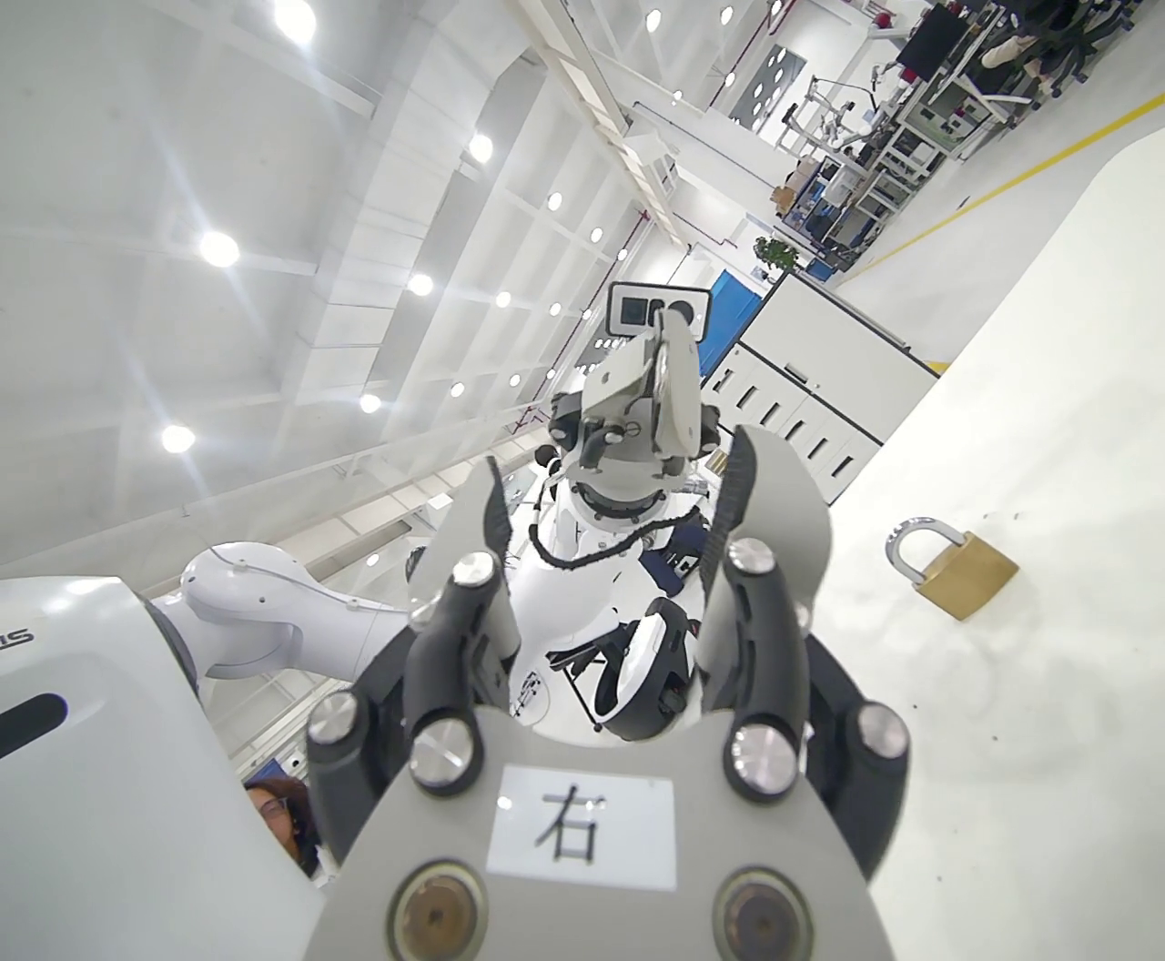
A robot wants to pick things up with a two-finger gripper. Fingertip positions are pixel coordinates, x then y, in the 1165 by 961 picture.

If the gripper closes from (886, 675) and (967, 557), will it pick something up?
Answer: No

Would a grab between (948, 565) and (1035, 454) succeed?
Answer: No

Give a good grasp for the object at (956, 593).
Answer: [[905, 619], [978, 506]]

